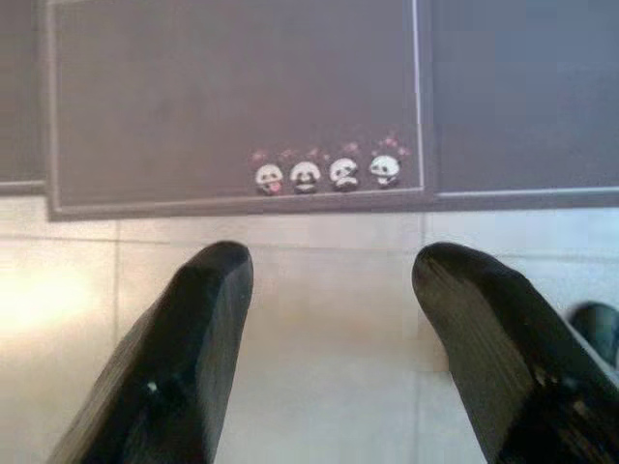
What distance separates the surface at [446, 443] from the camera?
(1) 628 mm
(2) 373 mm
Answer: 1
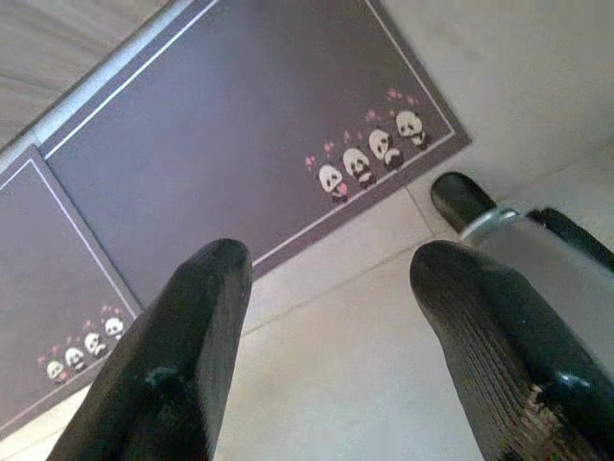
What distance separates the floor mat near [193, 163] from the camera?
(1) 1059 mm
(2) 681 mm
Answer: 2
